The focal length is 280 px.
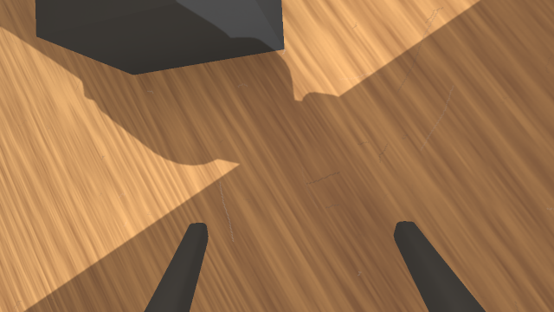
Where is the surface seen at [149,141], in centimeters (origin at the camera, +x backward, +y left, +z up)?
(-15.4, 7.1, 0.8)

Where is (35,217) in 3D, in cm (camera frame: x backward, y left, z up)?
(-17.5, 15.3, -3.9)

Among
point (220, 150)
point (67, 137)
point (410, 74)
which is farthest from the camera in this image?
point (67, 137)

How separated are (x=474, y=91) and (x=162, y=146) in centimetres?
15.1

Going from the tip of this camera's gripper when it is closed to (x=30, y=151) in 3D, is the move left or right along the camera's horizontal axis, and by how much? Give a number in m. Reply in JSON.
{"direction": "left", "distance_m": 0.168}

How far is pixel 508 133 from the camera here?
4.33 inches

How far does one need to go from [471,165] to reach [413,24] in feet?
0.213

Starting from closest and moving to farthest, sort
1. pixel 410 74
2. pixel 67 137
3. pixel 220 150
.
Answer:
pixel 410 74
pixel 220 150
pixel 67 137

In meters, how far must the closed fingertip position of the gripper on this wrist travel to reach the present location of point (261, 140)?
0.051

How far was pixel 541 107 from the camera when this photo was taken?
107 mm

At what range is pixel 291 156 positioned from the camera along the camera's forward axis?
13.3cm

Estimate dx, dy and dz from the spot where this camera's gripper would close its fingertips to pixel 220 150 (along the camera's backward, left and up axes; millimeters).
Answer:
(-38, 39, 31)

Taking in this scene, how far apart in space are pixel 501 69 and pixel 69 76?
0.227m

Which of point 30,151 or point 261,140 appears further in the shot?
point 30,151

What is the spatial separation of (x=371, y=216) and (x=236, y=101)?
0.085 meters

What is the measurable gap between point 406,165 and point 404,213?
2.1cm

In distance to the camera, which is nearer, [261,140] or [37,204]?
[261,140]

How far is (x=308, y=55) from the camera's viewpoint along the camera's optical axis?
0.432 ft

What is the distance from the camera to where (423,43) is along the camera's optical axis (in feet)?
0.389

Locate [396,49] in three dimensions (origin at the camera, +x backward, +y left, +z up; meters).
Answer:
(-0.122, -0.053, 0.047)

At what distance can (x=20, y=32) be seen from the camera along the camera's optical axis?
0.182 m

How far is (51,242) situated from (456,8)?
0.822ft

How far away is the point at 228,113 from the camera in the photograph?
0.142m

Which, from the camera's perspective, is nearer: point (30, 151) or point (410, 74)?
point (410, 74)

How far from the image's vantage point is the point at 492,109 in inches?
4.40

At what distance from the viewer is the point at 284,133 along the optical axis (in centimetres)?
13.4
